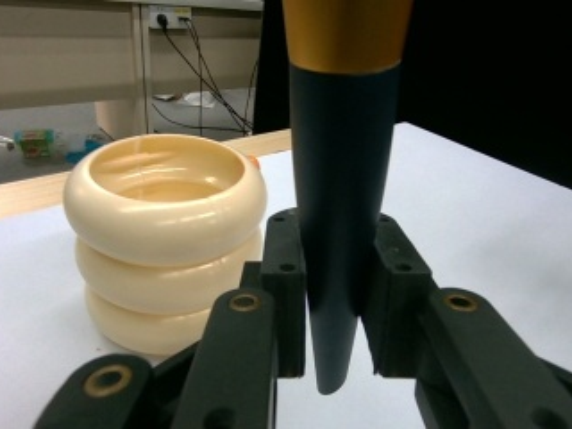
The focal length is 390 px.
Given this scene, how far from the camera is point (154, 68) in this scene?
1.541 m

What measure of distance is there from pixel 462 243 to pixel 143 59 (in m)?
1.473

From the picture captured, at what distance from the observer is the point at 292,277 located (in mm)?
74

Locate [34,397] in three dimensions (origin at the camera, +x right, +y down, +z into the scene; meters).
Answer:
(-0.124, 0.091, 0.194)

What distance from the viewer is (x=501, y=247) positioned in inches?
14.37

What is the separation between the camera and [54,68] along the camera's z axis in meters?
1.352

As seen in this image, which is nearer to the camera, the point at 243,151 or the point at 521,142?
the point at 243,151

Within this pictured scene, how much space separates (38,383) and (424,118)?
1095mm

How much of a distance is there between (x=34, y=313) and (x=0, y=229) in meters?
0.104

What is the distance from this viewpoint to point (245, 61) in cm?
174.2

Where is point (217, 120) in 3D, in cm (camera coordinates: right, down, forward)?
(-38.3, -52.5, 218.2)

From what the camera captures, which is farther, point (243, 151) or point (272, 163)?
point (243, 151)

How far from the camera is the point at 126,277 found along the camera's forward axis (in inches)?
7.47

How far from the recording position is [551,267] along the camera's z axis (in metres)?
0.348

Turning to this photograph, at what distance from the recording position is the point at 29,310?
238 mm

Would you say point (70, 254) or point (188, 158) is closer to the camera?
point (188, 158)
